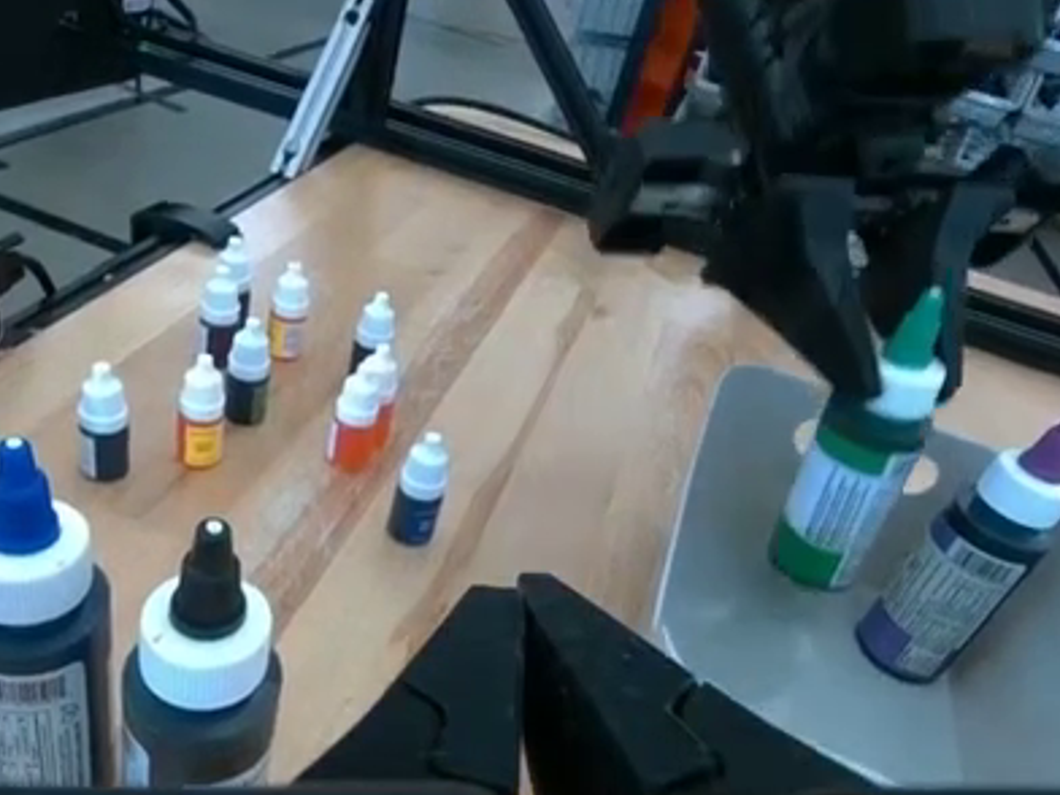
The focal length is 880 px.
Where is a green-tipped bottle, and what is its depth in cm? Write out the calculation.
Position in the image: (869, 442)
Edge pixels: (800, 583), (939, 290)
Size in pixels = sqrt((939 - 800)**2 + (583 - 290)**2) = 324 px
True size ~ 11.5 cm
Depth = focal length * true size / size in pixels = 880 * 11.5 / 324 = 31.2 cm
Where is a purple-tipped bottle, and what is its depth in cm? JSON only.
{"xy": [988, 542], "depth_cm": 30.0}
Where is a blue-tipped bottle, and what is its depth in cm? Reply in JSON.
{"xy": [28, 609], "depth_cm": 18.7}
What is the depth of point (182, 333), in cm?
44.1
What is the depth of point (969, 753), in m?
0.312
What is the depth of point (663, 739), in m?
0.065
